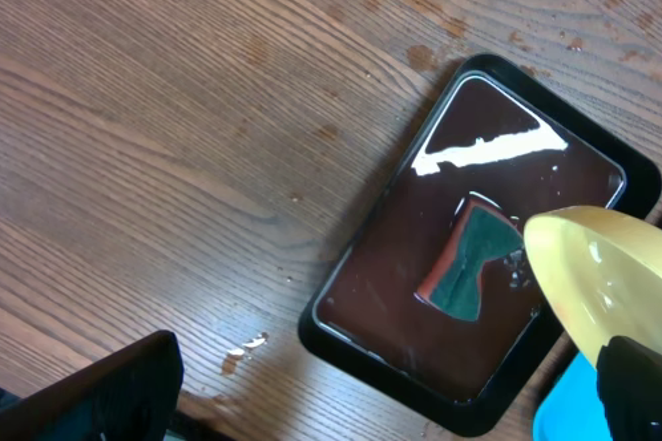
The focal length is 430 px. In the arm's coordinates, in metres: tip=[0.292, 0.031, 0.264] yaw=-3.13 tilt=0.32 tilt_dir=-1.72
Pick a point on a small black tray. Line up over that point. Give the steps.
Small black tray: pixel (390, 322)
Where the gripper would land: (372, 198)
Gap right in the image: about 0.016 m
Gap up in the image: about -0.108 m
Image right, in the arm's axes = (cos(yaw), sin(yaw)) = (cos(-3.13), sin(-3.13)) = (-1.000, -0.012)
Image up, in the arm's axes = (-sin(yaw), cos(yaw)) = (0.012, -1.000)
Move = gap right * image right + gap up * image up = 0.016 * (-1.000, -0.012) + (-0.108) * (0.012, -1.000) = (-0.017, 0.108) m
New position = tip + move = (0.292, 0.031) + (-0.017, 0.108) = (0.275, 0.139) m
Distance to move = sqrt((-0.017)^2 + 0.108^2) = 0.109 m
Lined up to begin with (within 0.02 m)? 0.109 >= 0.02, so no
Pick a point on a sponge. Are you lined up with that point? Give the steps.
Sponge: pixel (467, 271)
Where the gripper would land: (372, 198)
Gap right in the image: about 0.081 m
Gap up in the image: about -0.063 m
Image right, in the arm's axes = (cos(yaw), sin(yaw)) = (cos(-3.13), sin(-3.13)) = (-1.000, -0.012)
Image up, in the arm's axes = (-sin(yaw), cos(yaw)) = (0.012, -1.000)
Move = gap right * image right + gap up * image up = 0.081 * (-1.000, -0.012) + (-0.063) * (0.012, -1.000) = (-0.082, 0.062) m
New position = tip + move = (0.292, 0.031) + (-0.082, 0.062) = (0.210, 0.093) m
Distance to move = sqrt((-0.082)^2 + 0.062^2) = 0.103 m
Lined up (within 0.02 m)? 0.103 >= 0.02, so no
